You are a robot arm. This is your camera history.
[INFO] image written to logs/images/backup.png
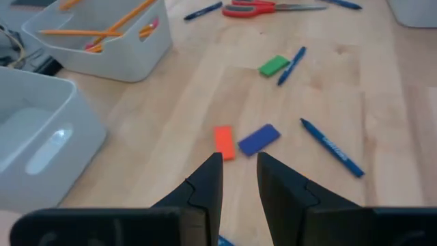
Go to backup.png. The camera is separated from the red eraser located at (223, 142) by 26 centimetres.
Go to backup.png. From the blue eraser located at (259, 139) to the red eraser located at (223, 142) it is 4 centimetres.
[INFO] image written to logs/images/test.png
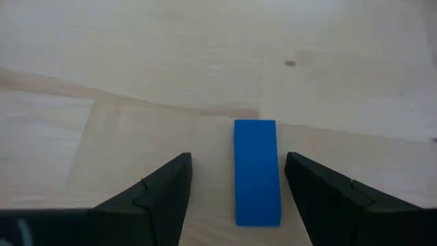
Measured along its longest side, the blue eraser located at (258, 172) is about 5 centimetres.
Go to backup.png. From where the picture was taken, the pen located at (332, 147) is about 24 centimetres away.
